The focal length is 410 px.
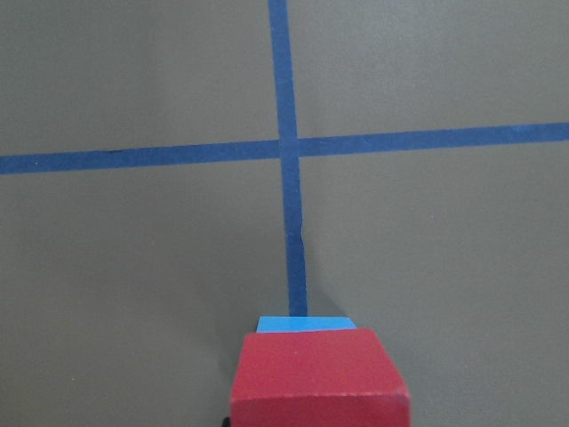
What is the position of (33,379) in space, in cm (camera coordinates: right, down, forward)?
(-13.6, 8.9, 22.2)

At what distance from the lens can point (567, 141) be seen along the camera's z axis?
22.3cm

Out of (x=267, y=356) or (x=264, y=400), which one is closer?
(x=264, y=400)

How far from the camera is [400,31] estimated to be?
0.225m

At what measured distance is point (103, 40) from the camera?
0.740 feet

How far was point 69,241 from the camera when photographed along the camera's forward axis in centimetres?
22.4

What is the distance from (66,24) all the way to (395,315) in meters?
0.239

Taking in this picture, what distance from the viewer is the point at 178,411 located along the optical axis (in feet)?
0.728

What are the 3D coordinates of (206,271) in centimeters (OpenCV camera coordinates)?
(-4.2, 3.0, 22.3)

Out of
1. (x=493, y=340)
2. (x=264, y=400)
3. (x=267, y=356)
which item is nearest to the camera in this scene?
(x=264, y=400)

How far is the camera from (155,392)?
222 mm

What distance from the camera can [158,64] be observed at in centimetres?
22.5

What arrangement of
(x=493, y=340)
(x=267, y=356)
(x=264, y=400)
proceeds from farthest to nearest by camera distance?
(x=493, y=340) > (x=267, y=356) > (x=264, y=400)

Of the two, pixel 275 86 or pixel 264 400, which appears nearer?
pixel 264 400

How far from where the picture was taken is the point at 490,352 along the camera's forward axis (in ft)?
0.726

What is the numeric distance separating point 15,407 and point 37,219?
10.3 centimetres

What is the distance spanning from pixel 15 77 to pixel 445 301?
26.4cm

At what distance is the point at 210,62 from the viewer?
0.225 m

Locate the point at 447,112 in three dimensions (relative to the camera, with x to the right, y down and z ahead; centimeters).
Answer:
(8.8, -5.6, 22.4)

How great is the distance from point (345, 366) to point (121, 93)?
0.597 feet

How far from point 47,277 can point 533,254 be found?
0.263 m

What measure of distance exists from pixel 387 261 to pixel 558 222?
9.5 cm
